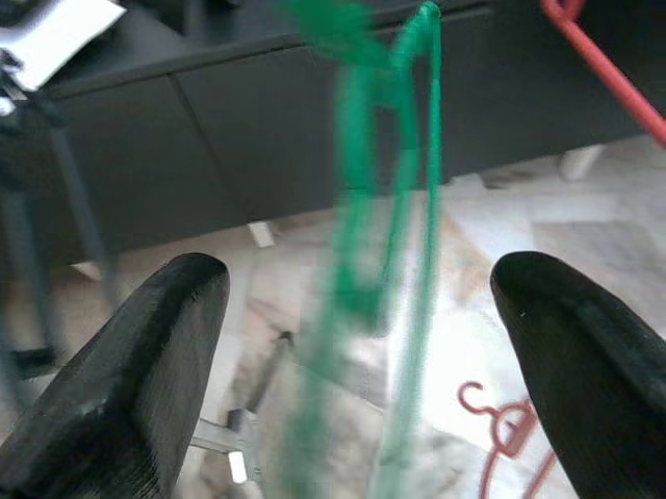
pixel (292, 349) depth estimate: 84.0 centimeters.
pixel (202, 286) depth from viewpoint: 8.4 centimeters.
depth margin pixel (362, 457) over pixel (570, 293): 65.8 centimeters.
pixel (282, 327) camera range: 86.1 centimeters.
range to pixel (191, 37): 45.0 centimeters.
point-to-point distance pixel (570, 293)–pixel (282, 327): 81.5 centimeters.
